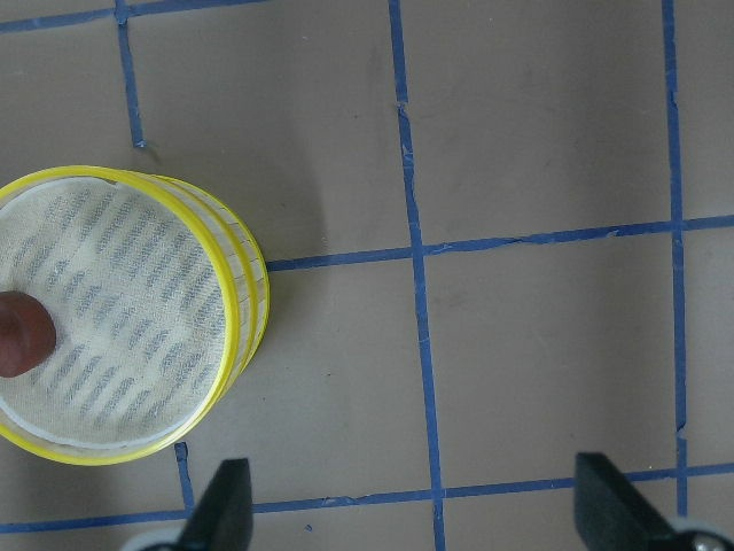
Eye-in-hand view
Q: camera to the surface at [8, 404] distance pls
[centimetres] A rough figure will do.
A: 41 centimetres
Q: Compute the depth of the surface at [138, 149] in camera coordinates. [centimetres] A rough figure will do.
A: 49 centimetres
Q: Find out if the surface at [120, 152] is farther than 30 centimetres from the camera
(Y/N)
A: Y
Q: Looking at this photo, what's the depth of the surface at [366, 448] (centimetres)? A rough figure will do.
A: 52 centimetres
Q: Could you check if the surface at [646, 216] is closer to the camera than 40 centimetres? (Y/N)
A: N
